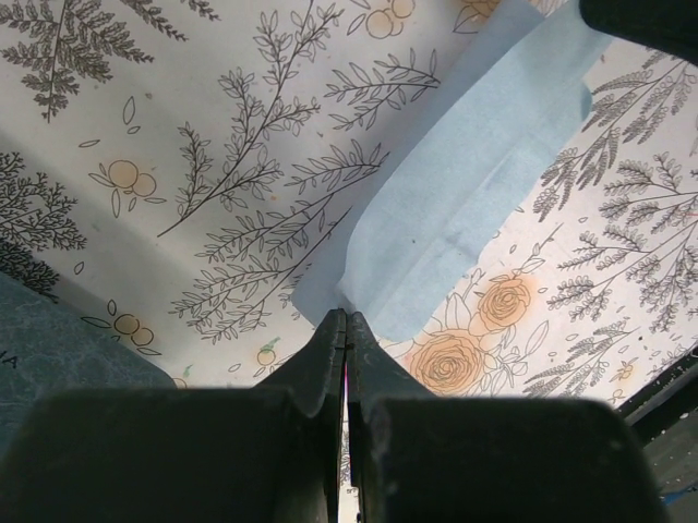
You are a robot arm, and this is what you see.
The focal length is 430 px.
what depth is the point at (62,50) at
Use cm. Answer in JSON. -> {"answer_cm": 13.4}
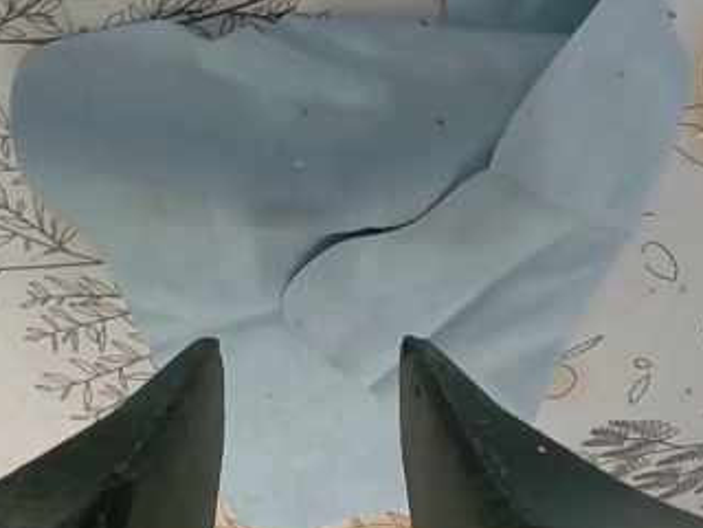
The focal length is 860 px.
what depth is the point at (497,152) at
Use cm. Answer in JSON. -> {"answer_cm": 15.2}
